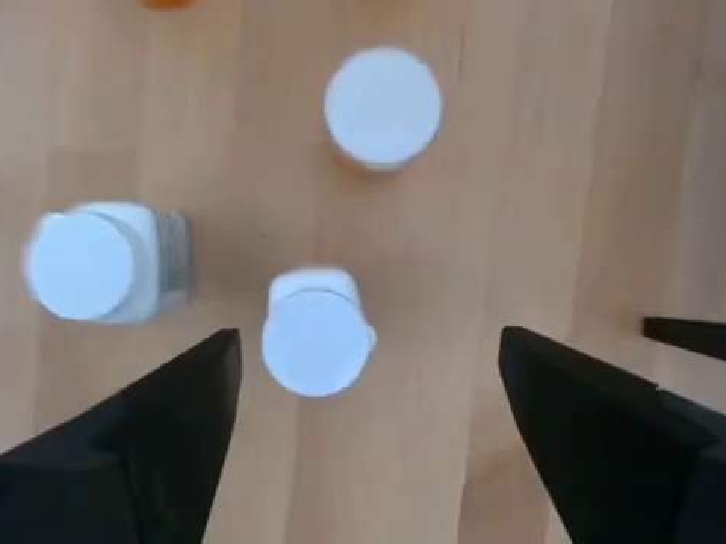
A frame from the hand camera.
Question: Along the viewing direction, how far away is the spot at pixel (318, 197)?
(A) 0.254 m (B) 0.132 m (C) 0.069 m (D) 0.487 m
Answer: (A) 0.254 m

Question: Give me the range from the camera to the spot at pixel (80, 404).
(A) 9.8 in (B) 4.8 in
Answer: (A) 9.8 in

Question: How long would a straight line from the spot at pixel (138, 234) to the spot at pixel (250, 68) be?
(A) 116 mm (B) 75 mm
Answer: (A) 116 mm

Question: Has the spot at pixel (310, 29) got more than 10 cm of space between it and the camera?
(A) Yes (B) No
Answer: (A) Yes

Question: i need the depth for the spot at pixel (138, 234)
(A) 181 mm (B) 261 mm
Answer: (A) 181 mm

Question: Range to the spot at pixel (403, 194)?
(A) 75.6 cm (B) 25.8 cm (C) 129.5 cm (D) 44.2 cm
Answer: (B) 25.8 cm

